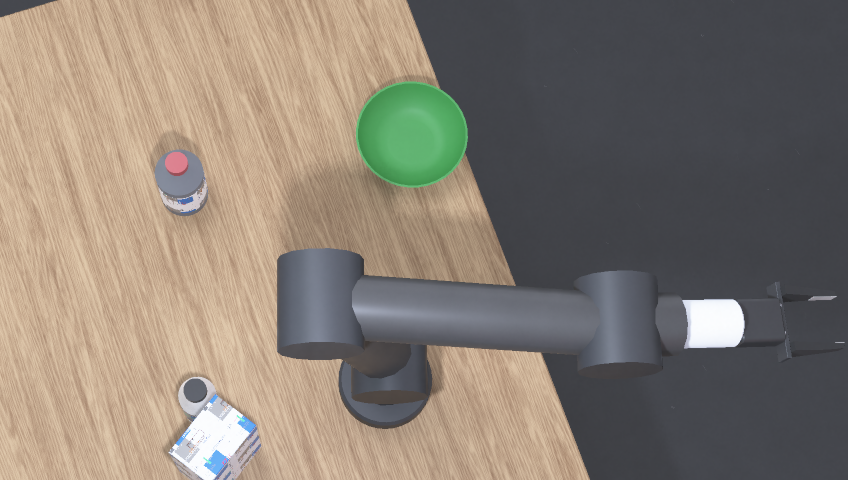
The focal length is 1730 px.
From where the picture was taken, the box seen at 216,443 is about 2.2 m away.
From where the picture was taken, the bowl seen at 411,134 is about 2.5 m away.
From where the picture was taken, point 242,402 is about 2.4 m away.
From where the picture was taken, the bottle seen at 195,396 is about 2.2 m away.
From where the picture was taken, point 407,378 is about 2.2 m away.
